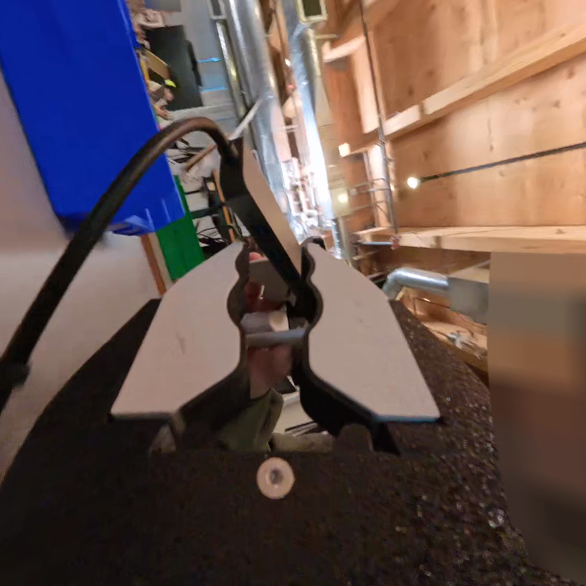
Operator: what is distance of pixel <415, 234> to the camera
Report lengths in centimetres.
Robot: 336.3 centimetres
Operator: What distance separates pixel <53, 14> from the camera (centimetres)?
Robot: 21.4 centimetres
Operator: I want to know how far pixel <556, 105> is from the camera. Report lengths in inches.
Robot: 83.8 inches
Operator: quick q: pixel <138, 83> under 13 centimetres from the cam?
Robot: No
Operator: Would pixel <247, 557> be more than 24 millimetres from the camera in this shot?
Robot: Yes
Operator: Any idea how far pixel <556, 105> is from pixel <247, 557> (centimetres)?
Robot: 310.9 centimetres
